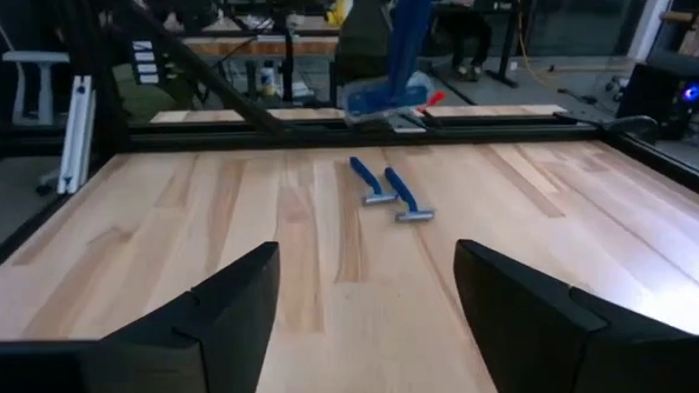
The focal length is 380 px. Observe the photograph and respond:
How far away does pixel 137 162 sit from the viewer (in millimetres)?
498

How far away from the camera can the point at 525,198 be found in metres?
0.437

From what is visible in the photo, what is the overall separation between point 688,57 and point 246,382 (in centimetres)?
416.7

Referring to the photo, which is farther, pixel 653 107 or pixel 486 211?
pixel 653 107

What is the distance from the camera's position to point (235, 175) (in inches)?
18.62

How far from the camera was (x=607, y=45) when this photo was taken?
15.267 ft

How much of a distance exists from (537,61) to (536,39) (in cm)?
26.1

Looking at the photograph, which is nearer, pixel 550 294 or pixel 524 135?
pixel 550 294

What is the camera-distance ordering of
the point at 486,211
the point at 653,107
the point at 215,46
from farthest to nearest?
1. the point at 653,107
2. the point at 215,46
3. the point at 486,211

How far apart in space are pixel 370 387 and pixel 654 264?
28.4 centimetres

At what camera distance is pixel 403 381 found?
236 mm

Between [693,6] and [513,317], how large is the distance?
4843mm

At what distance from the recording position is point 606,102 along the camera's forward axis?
11.441ft

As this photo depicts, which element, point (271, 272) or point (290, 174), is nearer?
point (271, 272)

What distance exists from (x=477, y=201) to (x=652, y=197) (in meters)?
0.208

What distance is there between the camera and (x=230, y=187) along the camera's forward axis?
0.445 metres

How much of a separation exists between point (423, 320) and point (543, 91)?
4.242 metres

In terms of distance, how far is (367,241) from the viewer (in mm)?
362

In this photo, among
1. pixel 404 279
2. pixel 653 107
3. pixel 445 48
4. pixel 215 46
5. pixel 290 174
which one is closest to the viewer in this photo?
pixel 404 279

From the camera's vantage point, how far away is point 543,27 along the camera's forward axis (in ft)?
14.882

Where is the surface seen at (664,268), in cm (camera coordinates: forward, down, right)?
(33.6, 6.3, 27.3)

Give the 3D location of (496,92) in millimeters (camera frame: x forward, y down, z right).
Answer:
(3851, -1041, 1463)

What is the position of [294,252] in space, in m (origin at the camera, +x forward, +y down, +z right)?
(0.345, 0.050, -0.049)
